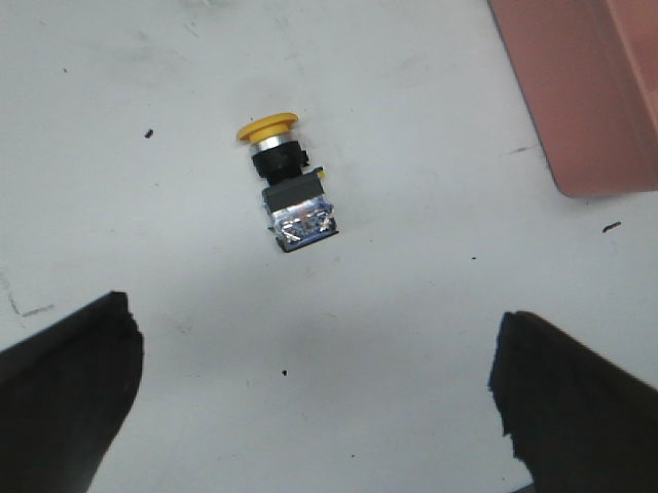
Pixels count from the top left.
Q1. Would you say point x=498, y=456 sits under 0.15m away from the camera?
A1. no

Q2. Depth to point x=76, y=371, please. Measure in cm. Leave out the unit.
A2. 8.1

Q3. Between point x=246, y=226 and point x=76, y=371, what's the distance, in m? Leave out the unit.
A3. 0.218

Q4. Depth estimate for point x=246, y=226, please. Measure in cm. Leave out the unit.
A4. 29.8

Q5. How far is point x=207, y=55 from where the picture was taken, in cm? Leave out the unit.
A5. 30.8

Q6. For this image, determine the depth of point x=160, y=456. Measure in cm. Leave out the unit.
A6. 27.3

